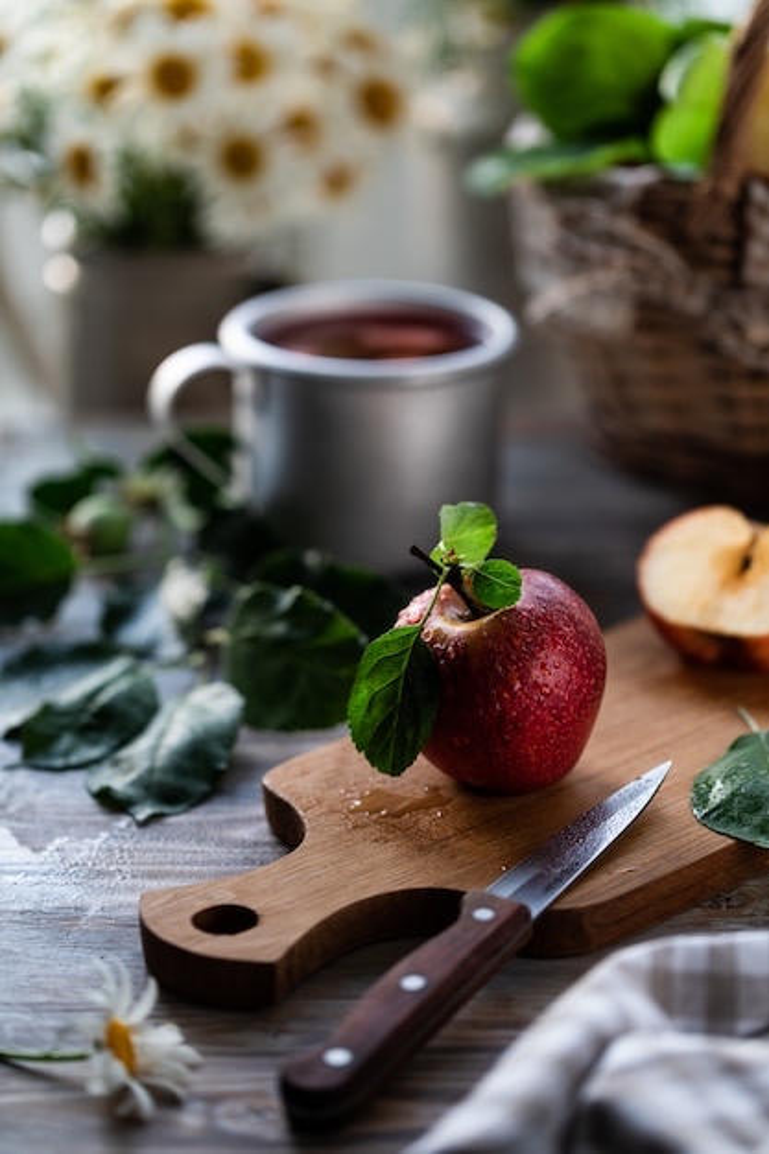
**Give the depth of the knife at (450, 965) relative to the camera. In cm, please. Answer in JSON.**
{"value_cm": 68.3}

**Give the depth of the red apple at (513, 684) relative to the camera. In cm, please. Answer in JSON.**
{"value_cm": 76.8}

**Give the depth of the flower pot at (141, 321) relative to the camera. In cm, please. Answer in JSON.**
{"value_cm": 119.4}

**Give the depth of the metal mug at (354, 413) relative to the camera. In cm, please. Answer in JSON.**
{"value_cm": 94.6}

